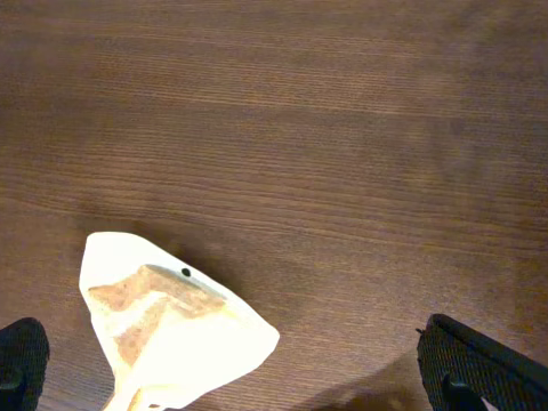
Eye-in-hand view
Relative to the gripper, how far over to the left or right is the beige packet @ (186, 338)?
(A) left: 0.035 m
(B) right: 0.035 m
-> A
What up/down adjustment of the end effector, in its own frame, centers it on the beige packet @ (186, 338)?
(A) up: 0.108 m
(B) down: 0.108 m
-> B
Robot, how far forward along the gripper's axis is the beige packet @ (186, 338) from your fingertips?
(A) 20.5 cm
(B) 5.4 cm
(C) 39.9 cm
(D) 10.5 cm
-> D
